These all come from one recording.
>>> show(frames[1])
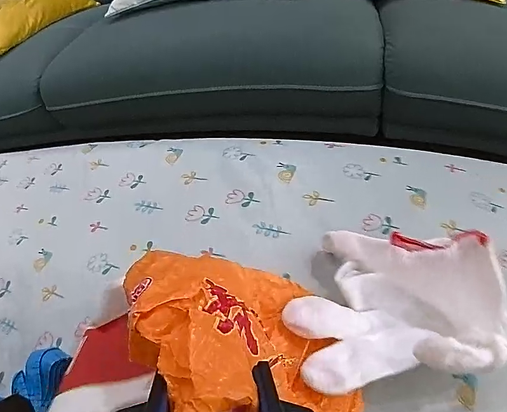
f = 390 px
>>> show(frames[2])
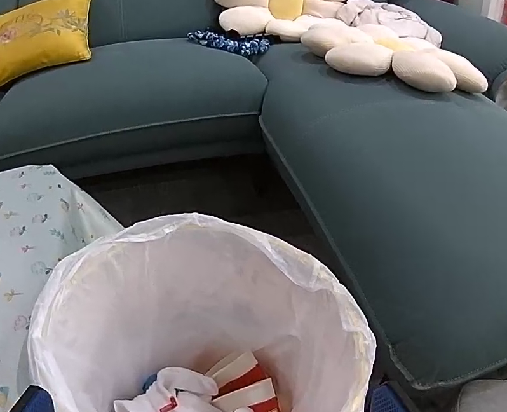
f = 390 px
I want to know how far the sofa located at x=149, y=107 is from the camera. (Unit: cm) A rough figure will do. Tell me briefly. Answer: I'd estimate 87cm.
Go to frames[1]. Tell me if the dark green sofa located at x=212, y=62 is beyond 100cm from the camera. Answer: No.
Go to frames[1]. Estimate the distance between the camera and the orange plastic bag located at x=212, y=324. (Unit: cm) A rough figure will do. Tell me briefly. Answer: That's 11cm.
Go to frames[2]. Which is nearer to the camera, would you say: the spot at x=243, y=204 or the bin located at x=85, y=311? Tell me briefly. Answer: That's the bin located at x=85, y=311.
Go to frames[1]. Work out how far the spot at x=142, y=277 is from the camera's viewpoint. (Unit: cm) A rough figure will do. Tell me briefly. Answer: Roughly 12cm from the viewpoint.
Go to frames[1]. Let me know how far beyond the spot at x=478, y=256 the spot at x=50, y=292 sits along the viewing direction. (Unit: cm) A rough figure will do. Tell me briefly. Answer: 8cm, approximately.
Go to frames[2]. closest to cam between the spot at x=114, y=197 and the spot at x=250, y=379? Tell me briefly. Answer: Going with the spot at x=250, y=379.
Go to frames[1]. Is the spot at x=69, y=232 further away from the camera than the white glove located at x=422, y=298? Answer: Yes.
